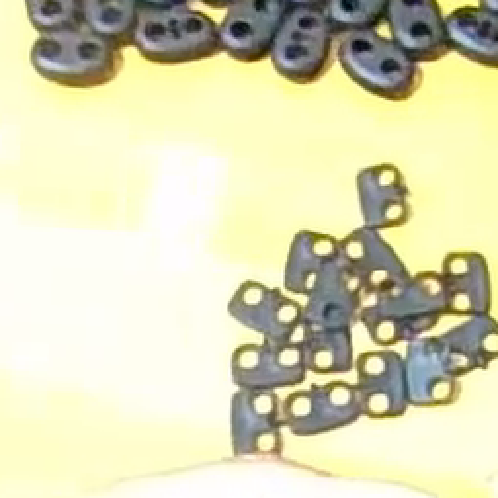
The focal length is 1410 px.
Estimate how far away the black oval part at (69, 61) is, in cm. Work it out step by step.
Opposite edges: (30, 58), (118, 58)
Real span ≈ 2.4 cm
Apparent span = 118 - 30 = 88 px
Depth = focal length × real span / apparent span = 1410 × 2.4 / 88 = 38.5 cm
